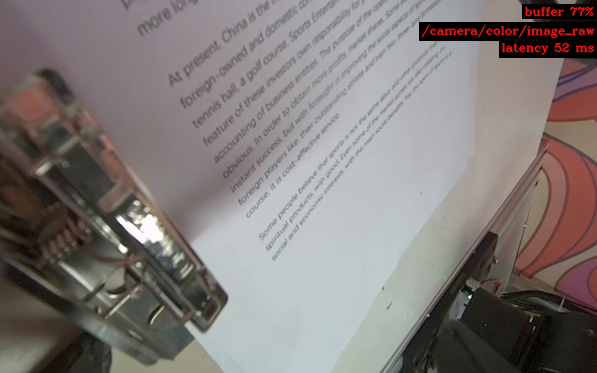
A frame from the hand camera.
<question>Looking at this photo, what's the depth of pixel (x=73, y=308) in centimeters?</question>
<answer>7.1 cm.</answer>
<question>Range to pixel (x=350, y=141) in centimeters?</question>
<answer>14.8 cm.</answer>
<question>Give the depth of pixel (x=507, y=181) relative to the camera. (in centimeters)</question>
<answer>42.1 cm.</answer>
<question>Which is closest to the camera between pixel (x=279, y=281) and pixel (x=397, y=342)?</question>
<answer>Pixel (x=279, y=281).</answer>
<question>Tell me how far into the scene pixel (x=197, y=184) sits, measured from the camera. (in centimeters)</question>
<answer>9.7 cm.</answer>
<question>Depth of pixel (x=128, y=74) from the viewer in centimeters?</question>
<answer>7.2 cm.</answer>
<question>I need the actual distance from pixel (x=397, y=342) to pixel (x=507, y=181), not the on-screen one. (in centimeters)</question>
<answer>24.0 cm.</answer>
